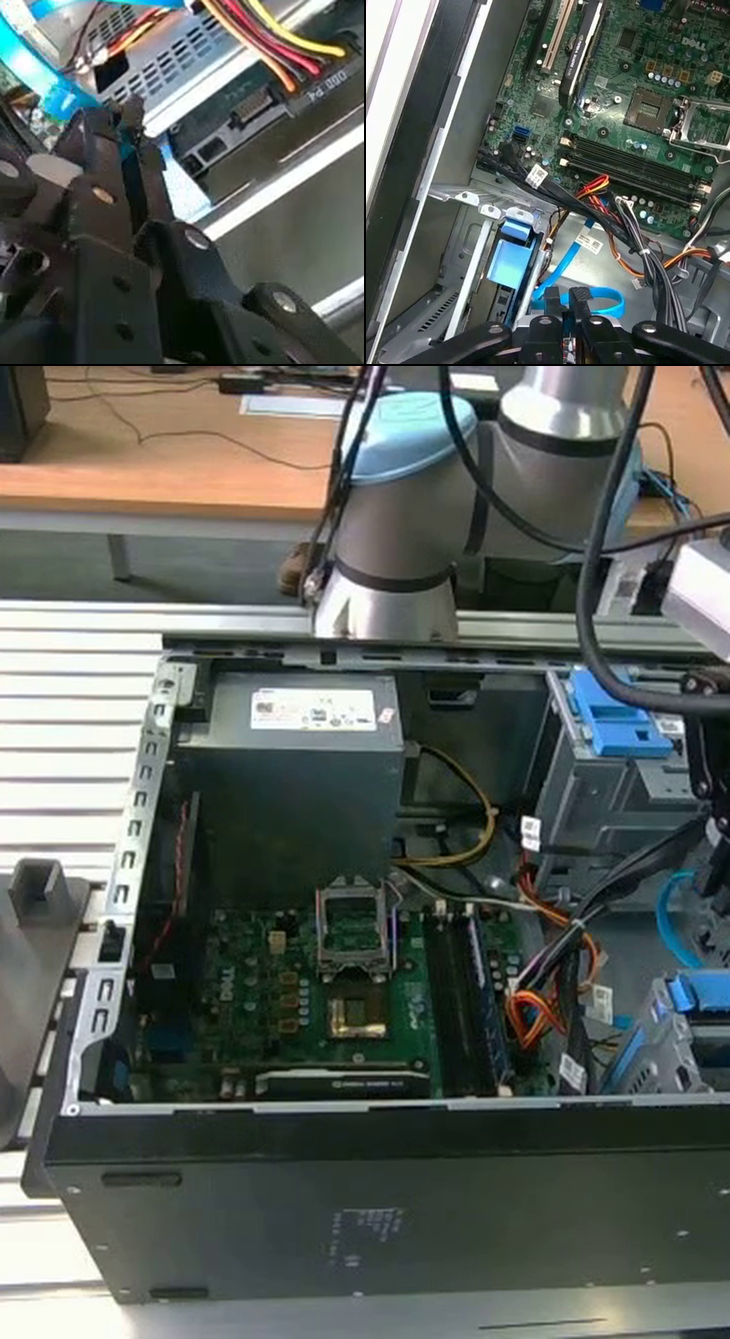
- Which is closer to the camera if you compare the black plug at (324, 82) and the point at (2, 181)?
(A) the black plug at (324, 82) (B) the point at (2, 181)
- (B) the point at (2, 181)
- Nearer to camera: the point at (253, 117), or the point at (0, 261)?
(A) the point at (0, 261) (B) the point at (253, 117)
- (A) the point at (0, 261)
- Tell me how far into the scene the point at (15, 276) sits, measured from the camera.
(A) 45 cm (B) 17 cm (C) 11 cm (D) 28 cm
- (C) 11 cm
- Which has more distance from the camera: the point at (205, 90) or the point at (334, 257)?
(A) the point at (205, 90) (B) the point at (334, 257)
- (B) the point at (334, 257)
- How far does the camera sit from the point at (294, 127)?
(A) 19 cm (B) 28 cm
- (A) 19 cm
